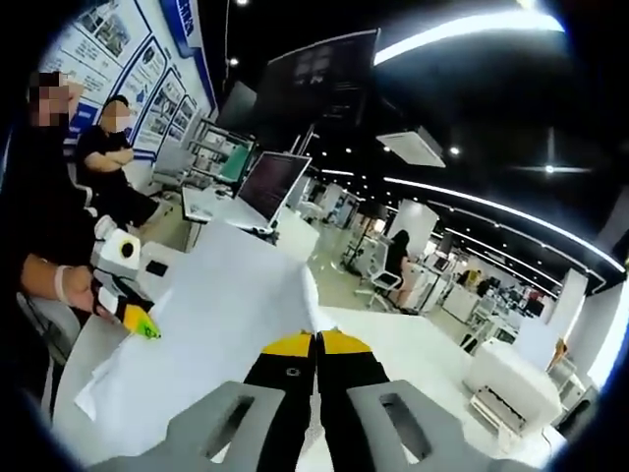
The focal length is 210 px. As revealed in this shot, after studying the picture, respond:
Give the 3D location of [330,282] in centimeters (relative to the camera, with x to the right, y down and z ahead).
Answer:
(24.6, 70.3, 326.4)

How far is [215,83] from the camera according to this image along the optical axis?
3.110 m

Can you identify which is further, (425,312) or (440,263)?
(425,312)

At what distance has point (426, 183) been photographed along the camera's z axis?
14.255 feet

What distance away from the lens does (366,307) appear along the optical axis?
2.874 m

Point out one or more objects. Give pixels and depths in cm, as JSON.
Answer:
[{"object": "papers", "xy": [211, 329], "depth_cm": 18.8}]

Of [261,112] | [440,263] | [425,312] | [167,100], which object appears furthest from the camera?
[425,312]

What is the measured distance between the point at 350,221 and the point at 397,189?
5.270ft

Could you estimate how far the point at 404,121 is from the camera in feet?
8.767

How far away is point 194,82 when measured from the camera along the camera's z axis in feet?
7.227

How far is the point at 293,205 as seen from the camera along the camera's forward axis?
3.622 meters

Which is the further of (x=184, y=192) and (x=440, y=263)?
(x=440, y=263)

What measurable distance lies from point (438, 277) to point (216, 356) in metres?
3.601

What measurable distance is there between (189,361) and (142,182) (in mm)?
3210

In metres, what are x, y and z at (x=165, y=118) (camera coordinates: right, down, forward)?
(-2.162, -1.739, 2.013)

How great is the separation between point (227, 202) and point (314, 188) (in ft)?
14.863

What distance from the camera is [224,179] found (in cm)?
127.6

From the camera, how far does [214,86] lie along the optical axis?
3195 mm
